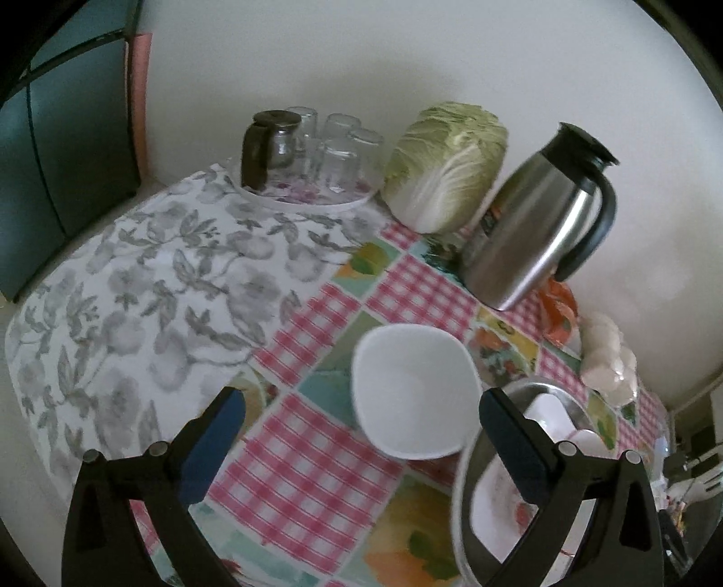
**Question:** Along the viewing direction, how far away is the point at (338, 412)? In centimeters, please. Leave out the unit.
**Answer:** 23.5

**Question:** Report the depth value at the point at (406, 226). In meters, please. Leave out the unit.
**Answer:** 0.400

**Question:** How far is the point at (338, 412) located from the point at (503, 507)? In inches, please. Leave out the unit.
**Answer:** 7.0

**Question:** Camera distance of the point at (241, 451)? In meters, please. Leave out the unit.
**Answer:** 0.192

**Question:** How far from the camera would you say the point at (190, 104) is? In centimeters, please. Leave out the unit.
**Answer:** 60.7

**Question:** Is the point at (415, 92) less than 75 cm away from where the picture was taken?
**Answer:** Yes.

